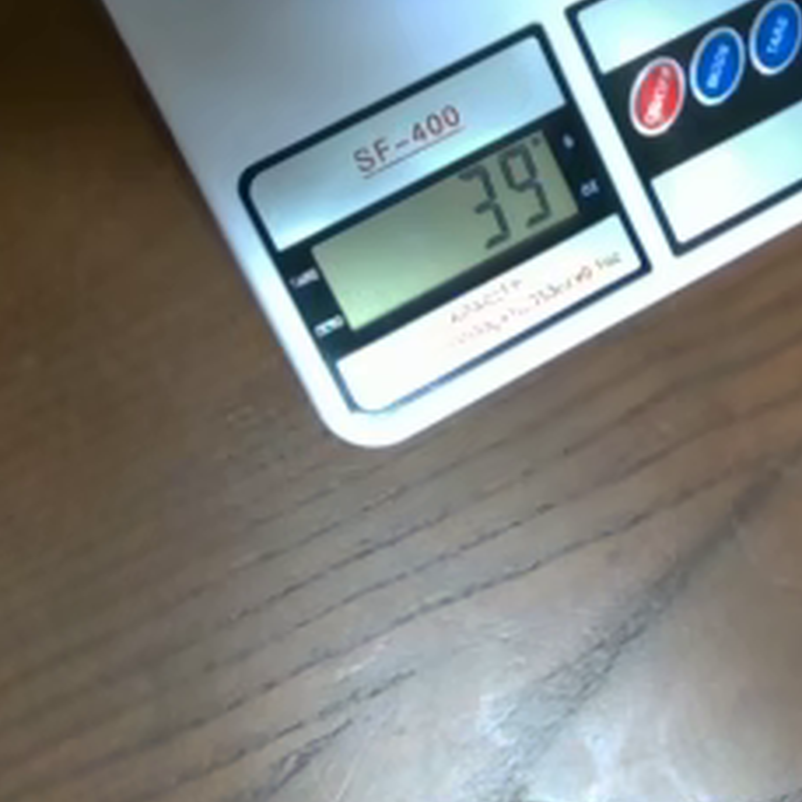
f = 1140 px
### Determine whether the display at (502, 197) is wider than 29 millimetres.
no

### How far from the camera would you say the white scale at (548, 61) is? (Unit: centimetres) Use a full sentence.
The depth of the white scale at (548, 61) is 22.6 centimetres.

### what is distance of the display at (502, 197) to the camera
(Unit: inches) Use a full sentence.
From the viewpoint of this photo, the display at (502, 197) is 8.9 inches away.

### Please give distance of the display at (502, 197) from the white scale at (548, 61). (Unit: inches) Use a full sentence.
The straight-line distance between the display at (502, 197) and the white scale at (548, 61) is 1.1 inches.

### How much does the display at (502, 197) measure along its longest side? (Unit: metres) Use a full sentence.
Based on the photo, the length of the display at (502, 197) is estimated at 0.052 metres.

